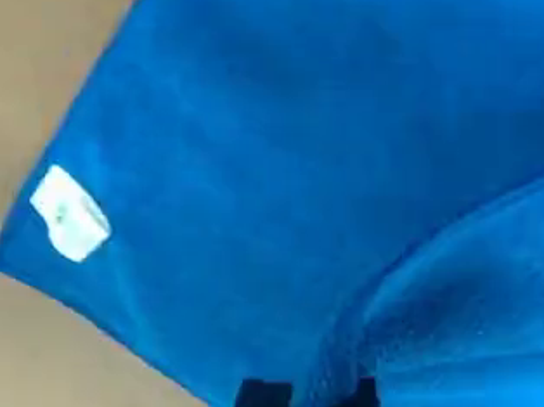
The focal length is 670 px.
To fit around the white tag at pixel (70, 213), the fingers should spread 3 centimetres.
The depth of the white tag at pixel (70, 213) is 27 centimetres.
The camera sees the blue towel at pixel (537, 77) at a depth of 22 centimetres.
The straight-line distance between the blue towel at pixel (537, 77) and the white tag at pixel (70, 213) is 19 centimetres.
